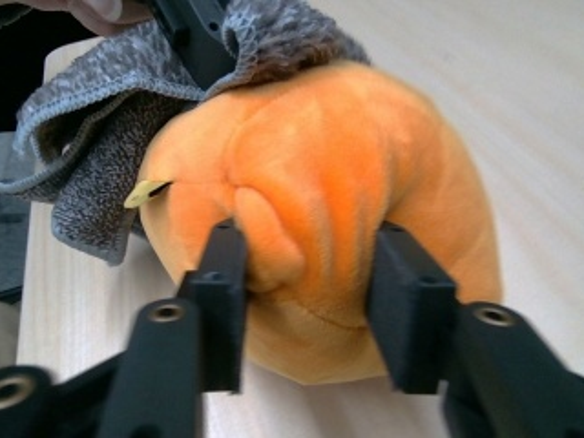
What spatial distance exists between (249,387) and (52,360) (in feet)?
0.327

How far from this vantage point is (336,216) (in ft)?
0.356

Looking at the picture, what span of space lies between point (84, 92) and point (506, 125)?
0.873ft

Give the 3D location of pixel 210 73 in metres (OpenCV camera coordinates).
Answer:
(-0.025, -0.045, 0.122)

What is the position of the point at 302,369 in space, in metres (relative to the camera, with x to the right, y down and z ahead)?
(0.003, 0.046, 0.120)

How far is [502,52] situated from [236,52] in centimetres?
31.2

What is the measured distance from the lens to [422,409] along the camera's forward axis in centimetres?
16.4

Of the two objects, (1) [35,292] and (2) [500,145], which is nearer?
(1) [35,292]

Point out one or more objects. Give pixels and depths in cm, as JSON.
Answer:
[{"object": "plush", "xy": [336, 137], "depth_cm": 11.0}, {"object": "cloth", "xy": [90, 137], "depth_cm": 14.3}]

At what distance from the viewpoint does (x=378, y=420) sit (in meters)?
0.162

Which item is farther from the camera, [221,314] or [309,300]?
[309,300]

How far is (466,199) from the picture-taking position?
12.7 centimetres

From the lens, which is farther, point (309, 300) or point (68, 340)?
point (68, 340)

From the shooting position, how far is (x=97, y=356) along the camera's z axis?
0.610 feet

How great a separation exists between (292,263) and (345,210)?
0.067 feet

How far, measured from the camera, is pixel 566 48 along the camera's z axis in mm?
339

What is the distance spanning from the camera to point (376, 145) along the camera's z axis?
110 mm

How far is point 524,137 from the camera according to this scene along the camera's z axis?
0.884 ft
